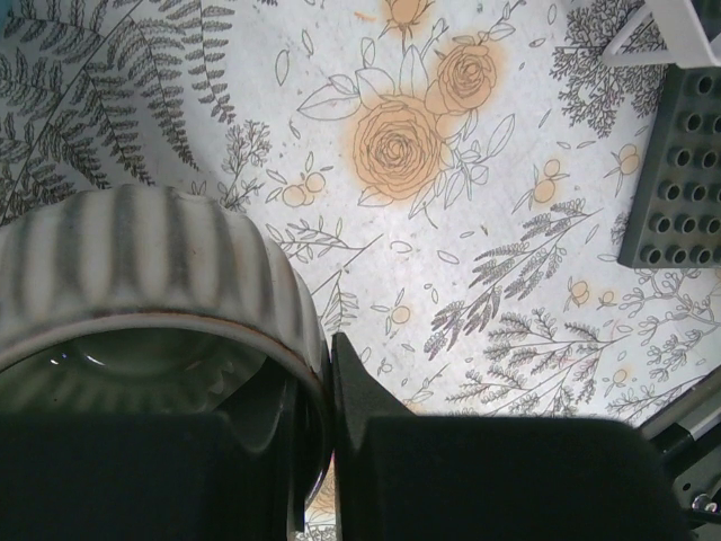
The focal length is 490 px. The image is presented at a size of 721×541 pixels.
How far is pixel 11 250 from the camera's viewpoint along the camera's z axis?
0.092 metres

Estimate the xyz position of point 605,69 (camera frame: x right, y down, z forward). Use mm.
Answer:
(109, -90, 225)

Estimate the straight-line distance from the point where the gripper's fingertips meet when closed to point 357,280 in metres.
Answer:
0.075

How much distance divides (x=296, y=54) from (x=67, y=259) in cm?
12.7

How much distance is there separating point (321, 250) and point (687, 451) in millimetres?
285

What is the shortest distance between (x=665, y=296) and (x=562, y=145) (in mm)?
117

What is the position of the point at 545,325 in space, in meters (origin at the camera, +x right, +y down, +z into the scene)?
(0.097, 0.029, 0.261)

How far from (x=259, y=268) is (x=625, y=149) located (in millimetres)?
209

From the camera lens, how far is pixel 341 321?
0.225 metres

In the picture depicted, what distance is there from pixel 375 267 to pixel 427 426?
187mm

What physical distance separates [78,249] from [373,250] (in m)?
0.141

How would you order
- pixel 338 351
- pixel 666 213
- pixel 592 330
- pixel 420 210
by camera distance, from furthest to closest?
1. pixel 592 330
2. pixel 666 213
3. pixel 420 210
4. pixel 338 351

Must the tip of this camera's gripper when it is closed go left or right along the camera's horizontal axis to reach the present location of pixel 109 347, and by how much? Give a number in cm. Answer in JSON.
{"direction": "left", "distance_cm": 6.1}

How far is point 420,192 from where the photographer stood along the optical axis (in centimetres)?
21.6

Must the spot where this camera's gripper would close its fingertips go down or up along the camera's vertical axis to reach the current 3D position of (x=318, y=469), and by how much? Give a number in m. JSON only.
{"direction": "down", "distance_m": 0.028}

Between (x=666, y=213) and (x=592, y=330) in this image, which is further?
(x=592, y=330)

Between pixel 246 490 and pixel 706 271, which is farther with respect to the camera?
pixel 706 271

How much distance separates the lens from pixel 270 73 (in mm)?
183

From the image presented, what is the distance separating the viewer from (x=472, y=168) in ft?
0.723

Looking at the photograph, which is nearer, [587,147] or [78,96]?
[78,96]

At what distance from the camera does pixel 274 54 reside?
7.12 inches

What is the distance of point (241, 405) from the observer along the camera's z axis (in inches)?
3.37

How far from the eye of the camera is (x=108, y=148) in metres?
0.173

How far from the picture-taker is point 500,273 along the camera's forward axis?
0.243 meters

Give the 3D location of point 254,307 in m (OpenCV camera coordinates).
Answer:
(-0.022, 0.008, 0.099)

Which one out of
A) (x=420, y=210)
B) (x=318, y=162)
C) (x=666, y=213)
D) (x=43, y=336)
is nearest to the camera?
(x=43, y=336)

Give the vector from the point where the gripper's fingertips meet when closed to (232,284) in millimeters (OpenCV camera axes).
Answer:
(-14, -17, -49)
